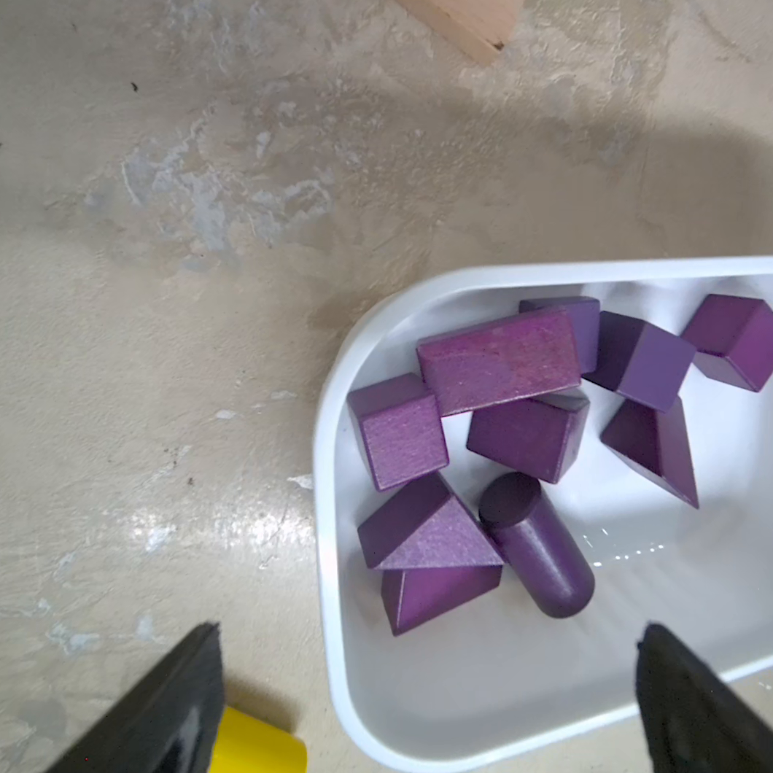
### I'm trying to aim at the purple cube located at (740, 337) — tell me the sideways and up/down shift.
Options: left 131 millimetres; up 5 millimetres | right 131 millimetres; up 5 millimetres
right 131 millimetres; up 5 millimetres

### How far across, left or right, is the purple cylinder located at (536, 543) from the jaws?
Options: left 43 millimetres | right 43 millimetres
right 43 millimetres

### I'm aiming for the white storage bin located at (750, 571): left or right from here?
Options: left | right
right

### What is the projected distance from the fingertips to the white storage bin along the approach direction?
Options: 118 millimetres | 63 millimetres | 411 millimetres | 220 millimetres
118 millimetres

